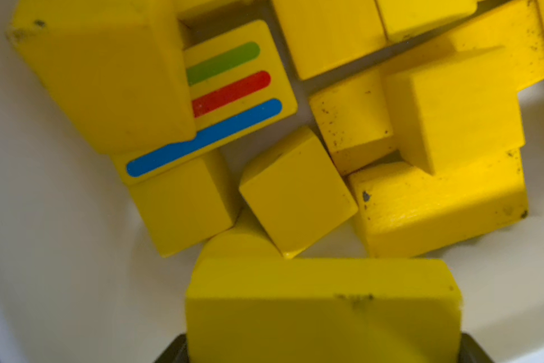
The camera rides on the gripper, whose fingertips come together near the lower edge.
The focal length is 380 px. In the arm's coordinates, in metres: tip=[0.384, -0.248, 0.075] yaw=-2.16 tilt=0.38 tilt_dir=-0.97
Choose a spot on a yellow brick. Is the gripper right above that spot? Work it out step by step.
Yellow brick: pixel (320, 336)
Where the gripper would land: (319, 356)
Error right in the image ≈ -0.001 m
Error up in the image ≈ 0.012 m
Image right, in the arm's axes = (cos(yaw), sin(yaw)) = (cos(-2.16), sin(-2.16)) = (-0.556, -0.831)
Image up, in the arm's axes = (-sin(yaw), cos(yaw)) = (0.831, -0.556)
Move = error right × image right + error up × image up = -0.001 × (-0.556, -0.831) + 0.012 × (0.831, -0.556) = (0.011, -0.006) m
Target = tip + move = (0.384, -0.248) + (0.011, -0.006) = (0.395, -0.254) m
Distance to move = √(0.011² + (-0.006)²) = 0.013 m
Lined up (within 0.02 m)? 0.013 < 0.02, so yes
